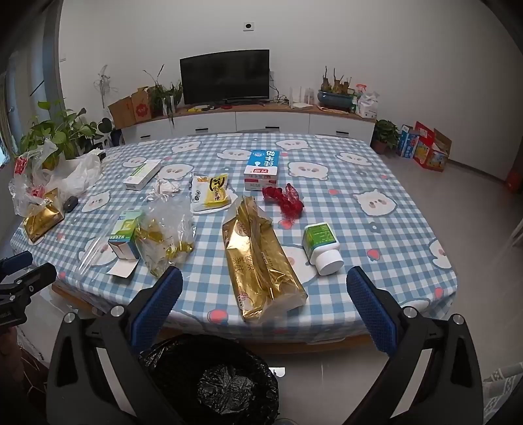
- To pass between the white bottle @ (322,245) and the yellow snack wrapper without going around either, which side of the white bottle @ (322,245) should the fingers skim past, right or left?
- left
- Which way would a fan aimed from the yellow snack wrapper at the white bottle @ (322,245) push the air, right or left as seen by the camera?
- right
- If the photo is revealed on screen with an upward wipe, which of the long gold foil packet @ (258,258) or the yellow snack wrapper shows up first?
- the long gold foil packet
